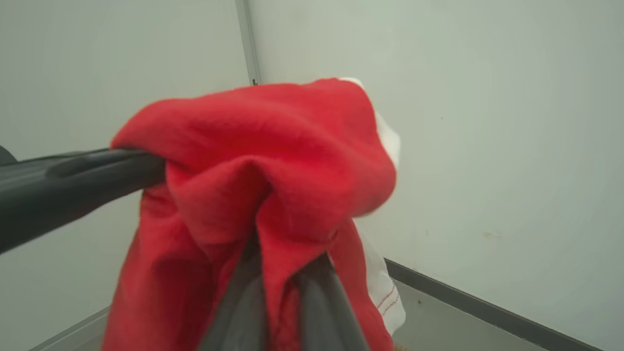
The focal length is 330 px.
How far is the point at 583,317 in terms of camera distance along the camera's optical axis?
1.795 ft

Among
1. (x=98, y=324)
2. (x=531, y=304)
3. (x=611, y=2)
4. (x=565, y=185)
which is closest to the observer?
(x=611, y=2)

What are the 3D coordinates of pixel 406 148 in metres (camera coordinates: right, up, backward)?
(0.198, 0.056, -0.702)

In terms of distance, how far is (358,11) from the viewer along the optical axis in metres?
0.678

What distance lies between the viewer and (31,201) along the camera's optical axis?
78 mm

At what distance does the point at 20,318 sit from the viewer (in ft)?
1.994

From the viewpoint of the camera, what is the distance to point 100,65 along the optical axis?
65.9 cm

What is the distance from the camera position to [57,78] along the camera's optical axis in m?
0.606

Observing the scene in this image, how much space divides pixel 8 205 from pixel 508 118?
2.051 ft

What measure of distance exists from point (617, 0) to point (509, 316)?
551 mm

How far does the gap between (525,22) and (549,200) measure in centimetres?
27.7

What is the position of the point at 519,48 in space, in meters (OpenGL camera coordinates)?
(0.308, 0.189, -0.507)

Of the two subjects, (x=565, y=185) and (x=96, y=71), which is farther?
(x=96, y=71)

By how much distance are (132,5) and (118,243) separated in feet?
1.712

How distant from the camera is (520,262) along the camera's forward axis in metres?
0.601

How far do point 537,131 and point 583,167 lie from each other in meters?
0.083

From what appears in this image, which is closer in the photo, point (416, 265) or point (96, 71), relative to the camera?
point (96, 71)

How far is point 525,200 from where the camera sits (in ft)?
1.860

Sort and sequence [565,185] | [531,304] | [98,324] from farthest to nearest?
[98,324] → [531,304] → [565,185]

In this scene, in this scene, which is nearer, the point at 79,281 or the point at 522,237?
the point at 522,237

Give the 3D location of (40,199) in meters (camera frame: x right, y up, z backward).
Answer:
(-0.070, -0.006, -0.079)

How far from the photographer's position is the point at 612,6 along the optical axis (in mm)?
420

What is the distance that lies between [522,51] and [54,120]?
0.825m
